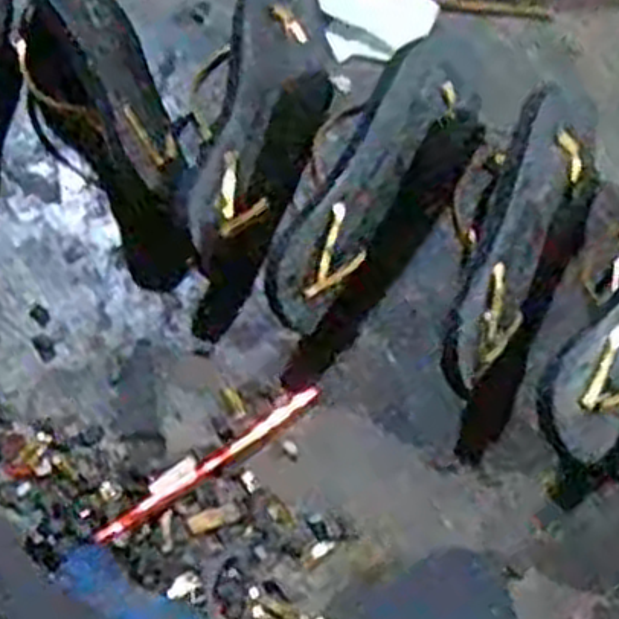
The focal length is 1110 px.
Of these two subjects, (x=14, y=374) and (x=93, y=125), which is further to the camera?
(x=93, y=125)

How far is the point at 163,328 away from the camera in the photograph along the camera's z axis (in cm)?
67.3

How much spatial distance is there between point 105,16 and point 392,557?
1.376 feet

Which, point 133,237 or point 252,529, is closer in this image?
point 252,529

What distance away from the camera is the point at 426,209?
28.38 inches

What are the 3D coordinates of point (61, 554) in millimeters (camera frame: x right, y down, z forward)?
(-134, 133, 587)

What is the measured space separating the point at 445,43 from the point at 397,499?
11.84 inches

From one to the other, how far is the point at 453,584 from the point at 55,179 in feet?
1.179

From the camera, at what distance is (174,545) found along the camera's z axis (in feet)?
1.976

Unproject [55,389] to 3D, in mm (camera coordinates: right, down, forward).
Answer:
(-151, 47, 649)

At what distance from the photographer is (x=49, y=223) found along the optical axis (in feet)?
2.309

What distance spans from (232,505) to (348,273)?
15.5 centimetres

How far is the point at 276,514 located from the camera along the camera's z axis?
62.0 cm

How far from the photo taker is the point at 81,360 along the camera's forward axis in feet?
2.164

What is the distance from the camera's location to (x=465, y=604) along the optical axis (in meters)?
0.606

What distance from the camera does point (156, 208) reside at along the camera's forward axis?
0.710m

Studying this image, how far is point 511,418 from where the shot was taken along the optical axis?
670 mm

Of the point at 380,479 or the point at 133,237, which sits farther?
the point at 133,237

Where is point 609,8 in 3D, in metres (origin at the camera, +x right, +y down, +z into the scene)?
(0.223, -0.225, 0.878)

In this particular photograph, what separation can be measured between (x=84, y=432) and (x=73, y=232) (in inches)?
5.44

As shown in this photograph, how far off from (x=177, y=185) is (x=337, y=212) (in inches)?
4.63
